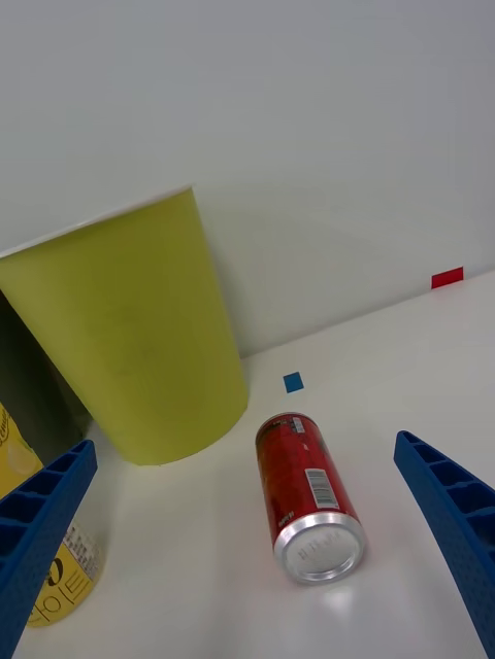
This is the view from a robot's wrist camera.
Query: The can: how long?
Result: The object referred to as the can is roughly 0.111 m long.
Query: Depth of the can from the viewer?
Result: The z-distance from the camera to the can is 0.228 m.
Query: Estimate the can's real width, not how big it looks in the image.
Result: A grasp on the can requires a jaw opening of about 0.050 m.
